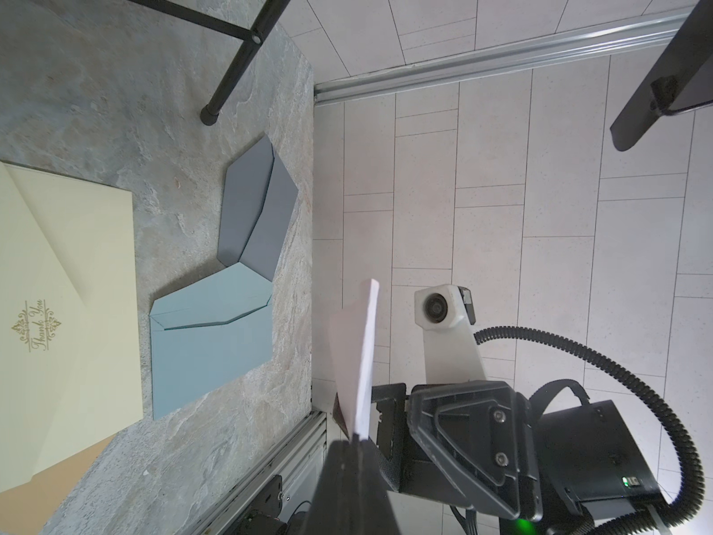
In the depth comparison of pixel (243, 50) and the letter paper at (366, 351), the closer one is the letter paper at (366, 351).
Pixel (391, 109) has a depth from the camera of 673 millimetres.
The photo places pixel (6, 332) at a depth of 212 millimetres.
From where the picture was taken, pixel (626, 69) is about 542 millimetres away.
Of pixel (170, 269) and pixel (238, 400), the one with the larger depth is pixel (238, 400).
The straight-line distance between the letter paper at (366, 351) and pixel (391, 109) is 673 millimetres.
